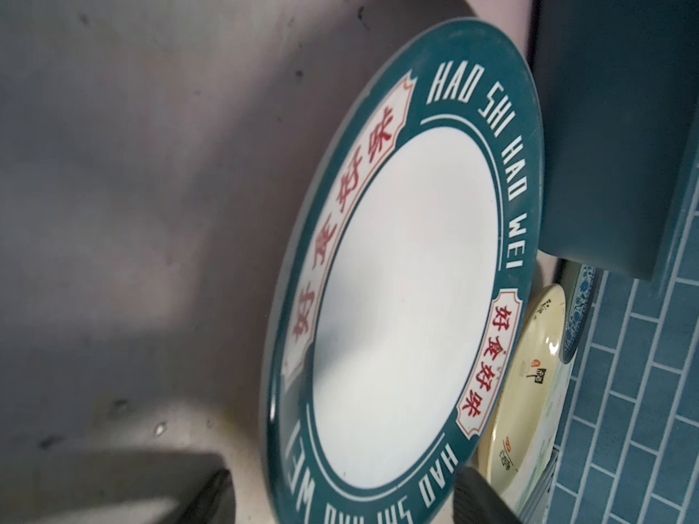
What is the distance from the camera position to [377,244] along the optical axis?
0.12 metres

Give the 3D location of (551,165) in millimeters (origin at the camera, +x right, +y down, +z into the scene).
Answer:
(103, -45, 192)

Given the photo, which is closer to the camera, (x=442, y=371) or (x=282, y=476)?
(x=282, y=476)

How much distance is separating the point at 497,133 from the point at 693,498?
0.71 meters

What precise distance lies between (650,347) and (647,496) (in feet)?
0.73

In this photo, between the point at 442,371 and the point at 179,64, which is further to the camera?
the point at 442,371

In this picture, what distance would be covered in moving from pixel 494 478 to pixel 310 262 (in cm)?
27.6

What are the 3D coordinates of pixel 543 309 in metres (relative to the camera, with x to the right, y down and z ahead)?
(0.156, 0.037, 0.300)

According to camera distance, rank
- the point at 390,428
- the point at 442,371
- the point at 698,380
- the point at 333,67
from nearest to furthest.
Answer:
1. the point at 333,67
2. the point at 390,428
3. the point at 442,371
4. the point at 698,380

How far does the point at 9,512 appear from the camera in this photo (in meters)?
0.06

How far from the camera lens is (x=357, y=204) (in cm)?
10.1

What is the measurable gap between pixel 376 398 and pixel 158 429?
0.08 m

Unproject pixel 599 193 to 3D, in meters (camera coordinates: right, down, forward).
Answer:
(0.117, -0.029, 0.177)

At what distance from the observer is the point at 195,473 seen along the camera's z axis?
0.09 meters

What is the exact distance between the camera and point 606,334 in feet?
2.04

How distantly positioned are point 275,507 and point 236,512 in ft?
0.09

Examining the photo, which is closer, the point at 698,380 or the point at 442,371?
the point at 442,371

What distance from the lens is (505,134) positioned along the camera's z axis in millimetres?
157

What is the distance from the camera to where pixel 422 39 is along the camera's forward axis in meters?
0.09

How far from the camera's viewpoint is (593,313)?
0.63 metres

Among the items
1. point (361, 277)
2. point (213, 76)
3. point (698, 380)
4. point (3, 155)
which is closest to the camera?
point (3, 155)

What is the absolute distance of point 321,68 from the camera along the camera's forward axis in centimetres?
9.2
